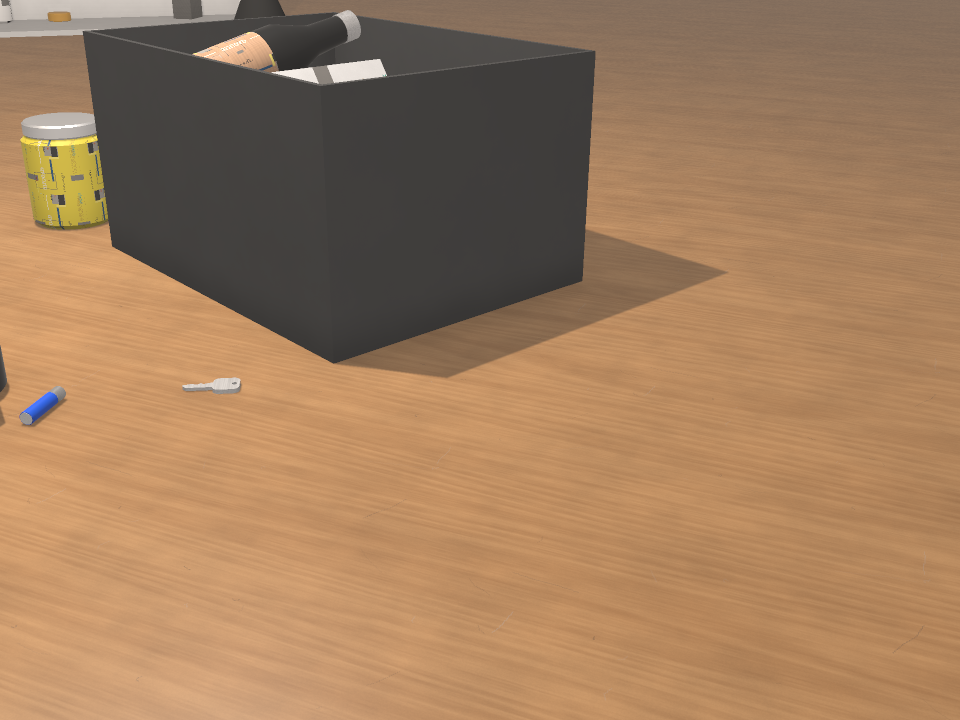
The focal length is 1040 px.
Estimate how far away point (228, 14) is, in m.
3.02
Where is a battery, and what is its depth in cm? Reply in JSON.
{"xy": [42, 405], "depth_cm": 74.8}
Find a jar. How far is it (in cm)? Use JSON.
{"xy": [64, 170], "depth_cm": 112.7}
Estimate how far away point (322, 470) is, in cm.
68.7
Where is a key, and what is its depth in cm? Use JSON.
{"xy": [217, 386], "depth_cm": 79.2}
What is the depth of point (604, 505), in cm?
65.3
